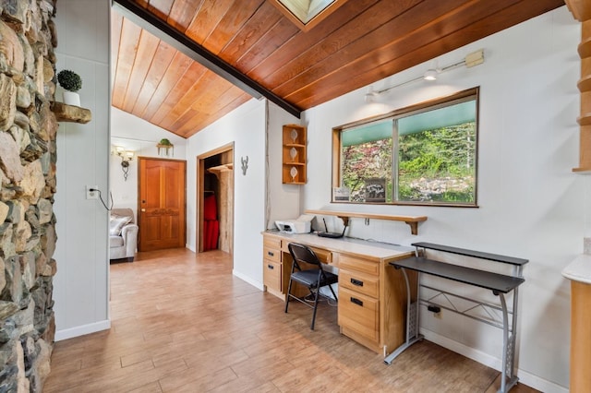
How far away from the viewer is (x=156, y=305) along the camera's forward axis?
125 inches

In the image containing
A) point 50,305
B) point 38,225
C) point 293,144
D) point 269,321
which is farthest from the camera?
point 293,144

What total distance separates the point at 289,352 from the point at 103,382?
128cm

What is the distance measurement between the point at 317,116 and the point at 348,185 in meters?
1.01

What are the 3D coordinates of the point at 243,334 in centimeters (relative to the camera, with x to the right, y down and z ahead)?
(-47, 124, 255)

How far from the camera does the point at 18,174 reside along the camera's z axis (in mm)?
1336

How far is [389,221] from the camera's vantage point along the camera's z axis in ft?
9.25

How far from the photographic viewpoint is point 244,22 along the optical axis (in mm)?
2605

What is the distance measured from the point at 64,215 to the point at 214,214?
12.5 ft

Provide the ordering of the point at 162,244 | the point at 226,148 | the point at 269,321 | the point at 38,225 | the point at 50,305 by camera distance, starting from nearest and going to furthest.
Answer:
the point at 38,225 → the point at 50,305 → the point at 269,321 → the point at 226,148 → the point at 162,244

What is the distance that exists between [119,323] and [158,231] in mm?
3661

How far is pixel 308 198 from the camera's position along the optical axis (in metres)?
3.80

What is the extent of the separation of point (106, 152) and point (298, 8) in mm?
2146

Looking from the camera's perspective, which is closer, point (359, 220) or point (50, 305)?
point (50, 305)

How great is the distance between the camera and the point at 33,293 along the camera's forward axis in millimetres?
1756

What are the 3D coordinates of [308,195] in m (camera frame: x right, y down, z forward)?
(0.18, -0.02, 3.80)

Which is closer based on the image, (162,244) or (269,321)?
(269,321)

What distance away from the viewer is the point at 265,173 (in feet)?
12.1

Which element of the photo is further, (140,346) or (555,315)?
(140,346)

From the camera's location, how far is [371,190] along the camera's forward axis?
3039mm

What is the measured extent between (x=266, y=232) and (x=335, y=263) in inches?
48.7

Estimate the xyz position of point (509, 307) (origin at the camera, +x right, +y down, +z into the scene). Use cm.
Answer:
(149, 77, 198)

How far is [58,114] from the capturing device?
220 cm
